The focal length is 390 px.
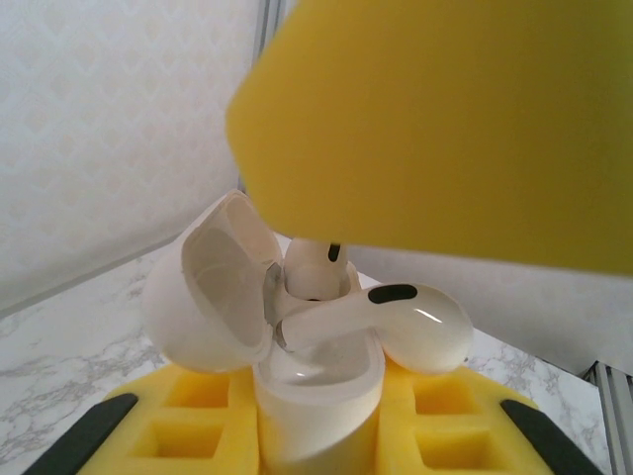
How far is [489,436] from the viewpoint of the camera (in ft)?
0.186

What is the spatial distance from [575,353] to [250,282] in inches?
30.29

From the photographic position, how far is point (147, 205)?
0.649m

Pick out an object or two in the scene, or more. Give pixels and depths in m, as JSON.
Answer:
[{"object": "white charging case", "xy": [316, 391], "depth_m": 0.056}, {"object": "lid", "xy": [213, 297], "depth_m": 0.059}]

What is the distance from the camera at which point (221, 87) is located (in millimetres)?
678

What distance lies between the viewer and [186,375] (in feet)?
0.227

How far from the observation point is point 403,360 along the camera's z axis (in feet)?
0.226

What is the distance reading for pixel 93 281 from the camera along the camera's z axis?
0.562 m

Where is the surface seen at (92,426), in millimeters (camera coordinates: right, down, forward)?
(-32, 27, 55)

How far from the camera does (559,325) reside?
65.5 cm

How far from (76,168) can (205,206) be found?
0.293 metres

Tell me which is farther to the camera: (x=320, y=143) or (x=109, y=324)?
(x=109, y=324)

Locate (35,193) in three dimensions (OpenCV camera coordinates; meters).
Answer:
(-0.345, -0.054, 0.475)

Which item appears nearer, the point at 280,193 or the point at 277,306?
the point at 280,193

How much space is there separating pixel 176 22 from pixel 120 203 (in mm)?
278

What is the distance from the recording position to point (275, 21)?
0.693 meters

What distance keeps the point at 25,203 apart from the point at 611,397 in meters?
0.855
